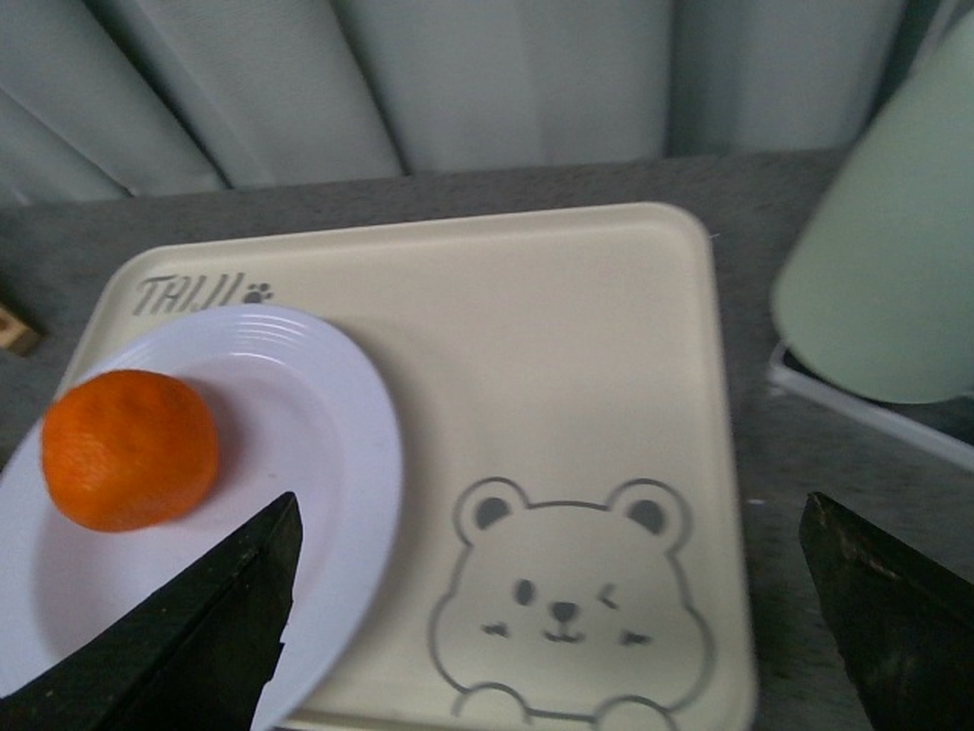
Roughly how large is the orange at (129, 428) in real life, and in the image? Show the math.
Real size ≈ 7.2 cm
Edges: (129, 370), (129, 529)
Size in pixels = 529 - 370 = 159 px
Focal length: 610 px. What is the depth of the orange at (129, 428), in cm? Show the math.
Depth = focal length × real size / size in pixels = 610 × 7.2 / 159 = 27.6 cm
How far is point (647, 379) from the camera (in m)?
0.293
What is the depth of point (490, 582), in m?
0.263
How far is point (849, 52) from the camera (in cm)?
29.4
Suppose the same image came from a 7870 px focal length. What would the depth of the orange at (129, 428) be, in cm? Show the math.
Depth = focal length × real size / size in pixels = 7870 × 7.2 / 159 = 356.4 cm
